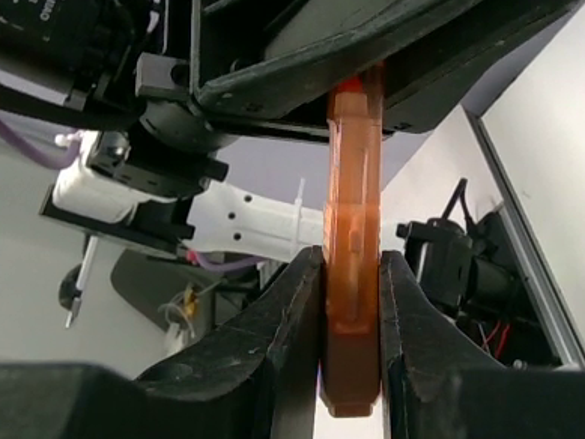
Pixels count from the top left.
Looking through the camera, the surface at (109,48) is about 22.6 cm away.
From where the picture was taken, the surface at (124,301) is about 297.6 cm away.
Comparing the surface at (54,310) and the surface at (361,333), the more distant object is the surface at (54,310).
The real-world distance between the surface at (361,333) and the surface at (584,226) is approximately 49.4 cm.
